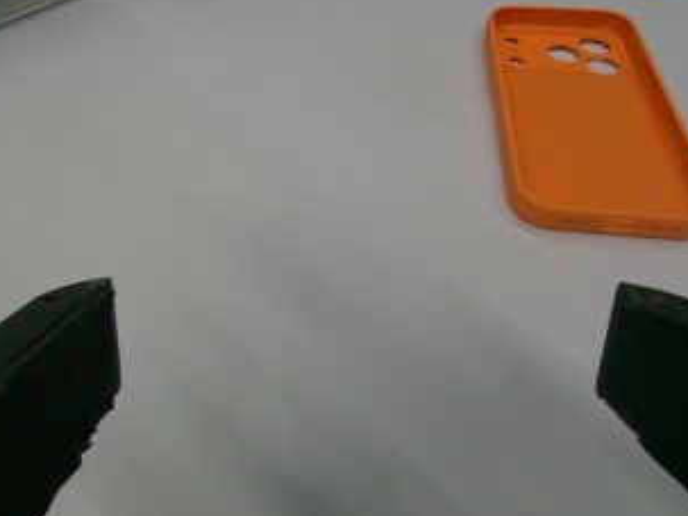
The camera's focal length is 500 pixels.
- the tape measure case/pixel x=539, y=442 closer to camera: not in view
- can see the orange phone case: YES
